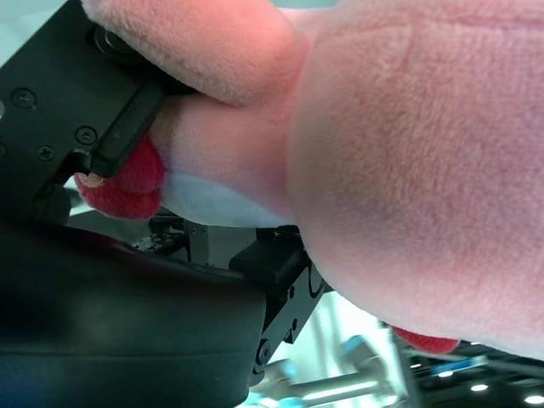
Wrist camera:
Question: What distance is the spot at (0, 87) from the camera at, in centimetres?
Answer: Approximately 6.0 cm.

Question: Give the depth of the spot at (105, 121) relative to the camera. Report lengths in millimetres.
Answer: Around 68 mm.

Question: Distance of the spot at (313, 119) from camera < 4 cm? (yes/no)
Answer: No.

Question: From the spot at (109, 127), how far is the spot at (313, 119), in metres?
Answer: Roughly 0.041 m in a straight line.

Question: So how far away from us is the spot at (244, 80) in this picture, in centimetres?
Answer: About 6.8 cm.

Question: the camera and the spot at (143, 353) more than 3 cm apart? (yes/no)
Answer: Yes.

